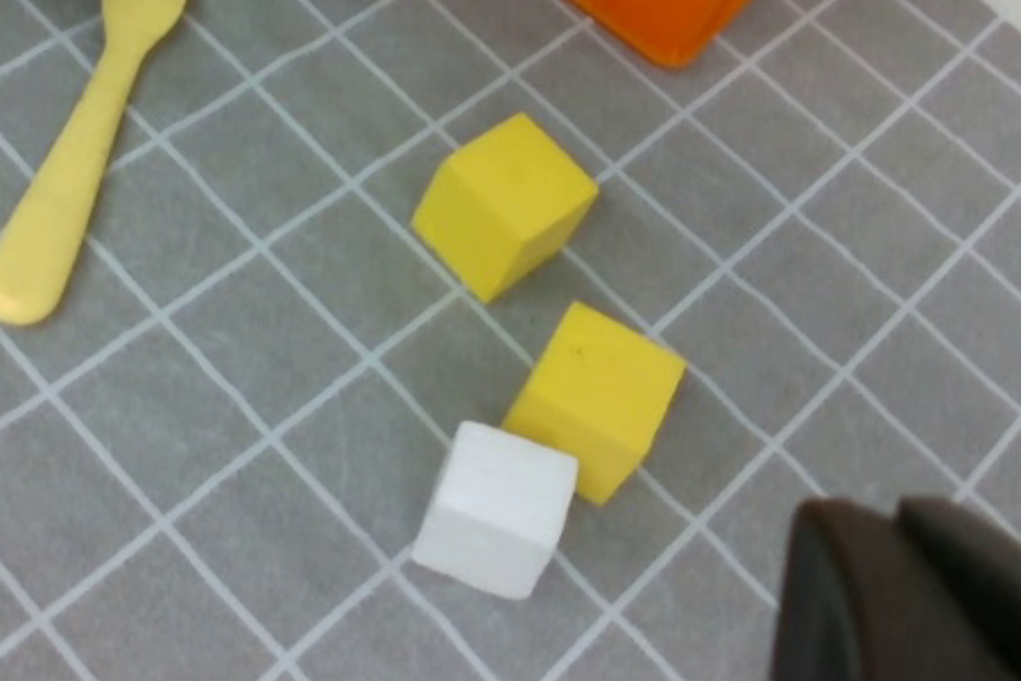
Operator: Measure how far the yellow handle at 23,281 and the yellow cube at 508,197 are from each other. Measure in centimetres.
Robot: 14 centimetres
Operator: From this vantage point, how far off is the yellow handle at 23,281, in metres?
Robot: 0.39 metres
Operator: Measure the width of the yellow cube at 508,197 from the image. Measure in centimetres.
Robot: 5 centimetres
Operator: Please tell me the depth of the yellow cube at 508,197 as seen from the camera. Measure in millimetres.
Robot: 402 millimetres
